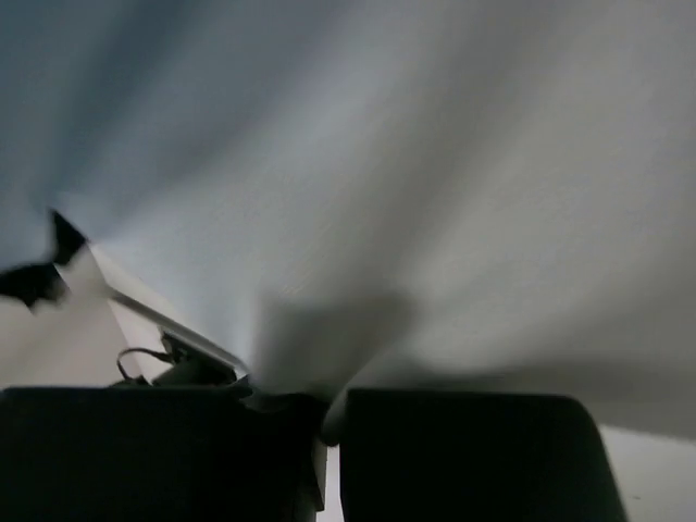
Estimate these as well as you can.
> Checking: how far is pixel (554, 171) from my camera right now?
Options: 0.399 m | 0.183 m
0.183 m
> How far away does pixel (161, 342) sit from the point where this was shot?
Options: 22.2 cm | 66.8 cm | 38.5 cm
66.8 cm
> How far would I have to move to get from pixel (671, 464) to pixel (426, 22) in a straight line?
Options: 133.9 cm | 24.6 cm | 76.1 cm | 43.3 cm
24.6 cm
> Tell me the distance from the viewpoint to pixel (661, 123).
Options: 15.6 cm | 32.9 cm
15.6 cm
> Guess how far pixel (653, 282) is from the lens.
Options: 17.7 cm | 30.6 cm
17.7 cm
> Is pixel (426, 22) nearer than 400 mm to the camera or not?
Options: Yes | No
Yes
